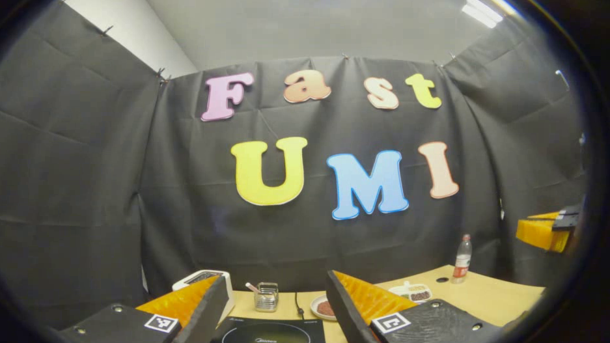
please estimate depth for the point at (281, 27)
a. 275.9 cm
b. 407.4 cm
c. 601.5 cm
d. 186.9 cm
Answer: d
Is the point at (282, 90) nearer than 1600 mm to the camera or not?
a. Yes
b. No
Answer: a
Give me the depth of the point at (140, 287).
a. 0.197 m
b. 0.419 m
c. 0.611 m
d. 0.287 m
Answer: c
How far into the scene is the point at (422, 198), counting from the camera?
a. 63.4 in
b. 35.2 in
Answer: b
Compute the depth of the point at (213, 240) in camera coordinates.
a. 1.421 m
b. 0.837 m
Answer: b
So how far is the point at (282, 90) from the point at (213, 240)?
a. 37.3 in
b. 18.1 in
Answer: a
